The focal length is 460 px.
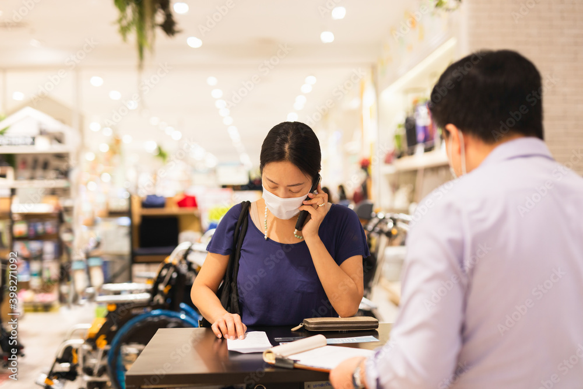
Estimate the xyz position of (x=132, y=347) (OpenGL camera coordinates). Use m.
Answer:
(-1.03, -0.99, -2.96)

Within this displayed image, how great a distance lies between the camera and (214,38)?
22.1ft

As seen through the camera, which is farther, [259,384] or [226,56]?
[226,56]

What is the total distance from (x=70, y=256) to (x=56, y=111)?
7.94 feet

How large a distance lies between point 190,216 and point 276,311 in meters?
4.97

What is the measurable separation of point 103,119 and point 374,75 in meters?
9.04

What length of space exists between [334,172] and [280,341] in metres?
10.4

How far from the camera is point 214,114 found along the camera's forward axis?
12.9m

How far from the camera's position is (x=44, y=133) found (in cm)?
666

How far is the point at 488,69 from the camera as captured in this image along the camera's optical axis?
3.03ft

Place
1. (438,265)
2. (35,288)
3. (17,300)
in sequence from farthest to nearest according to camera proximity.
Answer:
1. (35,288)
2. (17,300)
3. (438,265)

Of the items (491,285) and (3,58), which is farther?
(3,58)

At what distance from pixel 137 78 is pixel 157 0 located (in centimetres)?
511

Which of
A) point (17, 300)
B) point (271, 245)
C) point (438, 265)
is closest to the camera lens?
point (438, 265)

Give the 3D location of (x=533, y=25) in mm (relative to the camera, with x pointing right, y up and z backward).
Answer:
(2202, 1541, -4180)

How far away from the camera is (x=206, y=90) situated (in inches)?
385

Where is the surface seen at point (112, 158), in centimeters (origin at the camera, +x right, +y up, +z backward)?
(-423, 84, -1082)

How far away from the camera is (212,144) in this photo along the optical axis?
2064 cm

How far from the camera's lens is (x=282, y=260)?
1753mm

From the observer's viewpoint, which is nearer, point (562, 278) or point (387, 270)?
point (562, 278)

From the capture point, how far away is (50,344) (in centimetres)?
470

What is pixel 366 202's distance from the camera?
12.5 feet

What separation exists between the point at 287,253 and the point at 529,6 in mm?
3795
